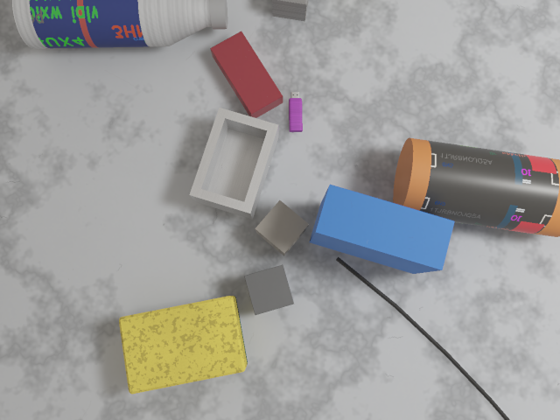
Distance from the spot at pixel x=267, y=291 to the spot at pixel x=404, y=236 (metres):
0.124
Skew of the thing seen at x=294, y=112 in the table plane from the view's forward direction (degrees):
2
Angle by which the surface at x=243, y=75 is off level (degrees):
0
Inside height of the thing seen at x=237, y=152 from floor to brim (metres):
0.028
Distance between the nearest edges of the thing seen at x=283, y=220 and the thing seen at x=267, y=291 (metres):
0.010
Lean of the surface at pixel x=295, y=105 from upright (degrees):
89
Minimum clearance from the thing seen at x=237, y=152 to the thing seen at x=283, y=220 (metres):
0.011
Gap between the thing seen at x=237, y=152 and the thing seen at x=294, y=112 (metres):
0.011
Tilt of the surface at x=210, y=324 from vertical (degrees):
90
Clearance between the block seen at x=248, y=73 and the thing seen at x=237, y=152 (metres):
0.008
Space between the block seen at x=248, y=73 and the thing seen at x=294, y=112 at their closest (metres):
0.006
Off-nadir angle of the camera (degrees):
9
